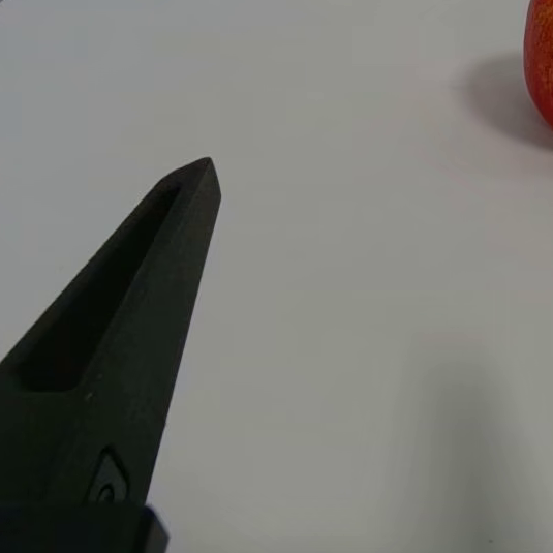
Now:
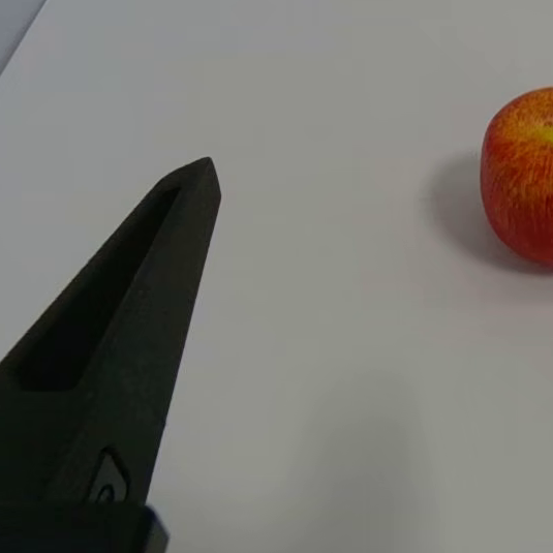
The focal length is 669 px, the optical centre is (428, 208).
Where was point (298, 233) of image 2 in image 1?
[323, 106]
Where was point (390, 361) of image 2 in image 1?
[416, 218]
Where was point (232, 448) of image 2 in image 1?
[231, 284]
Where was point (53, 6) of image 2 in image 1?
out of view
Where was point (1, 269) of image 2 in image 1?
[5, 120]
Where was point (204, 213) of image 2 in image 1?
on the gripper
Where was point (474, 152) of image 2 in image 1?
[515, 53]
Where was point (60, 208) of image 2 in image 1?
[75, 75]
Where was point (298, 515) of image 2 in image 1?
[300, 350]
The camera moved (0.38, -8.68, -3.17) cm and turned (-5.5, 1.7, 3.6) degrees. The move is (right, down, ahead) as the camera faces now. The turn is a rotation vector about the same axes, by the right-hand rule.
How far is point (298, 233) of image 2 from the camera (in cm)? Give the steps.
Match in image 1: (323, 106)
Lens distortion: small
Corrected for the turn = (323, 106) rotated by (5.5, -1.7, -3.6) degrees = (292, 46)
Parallax in y = 46 - 233 = -187 px
Pixels from centre = 46 - 208 = -162 px
Depth = (focal length * move down - pixels from centre * move ahead) / parallax = (669 * (-8.68) - (-162) * (-3.17)) / (-187) = (-5806.92 - 513.54) / (-187) = -6320.46 / (-187) = 33.8 cm
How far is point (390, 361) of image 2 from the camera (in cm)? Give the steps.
Match in image 1: (416, 218)
Lens distortion: small
Corrected for the turn = (416, 218) rotated by (5.5, -1.7, -3.6) degrees = (395, 155)
Parallax in y = 155 - 361 = -206 px
Pixels from centre = 155 - 208 = -53 px
Depth = (focal length * move down - pixels from centre * move ahead) / parallax = (669 * (-8.68) - (-53) * (-3.17)) / (-206) = (-5806.92 - 168.01) / (-206) = -5974.93 / (-206) = 29.0 cm
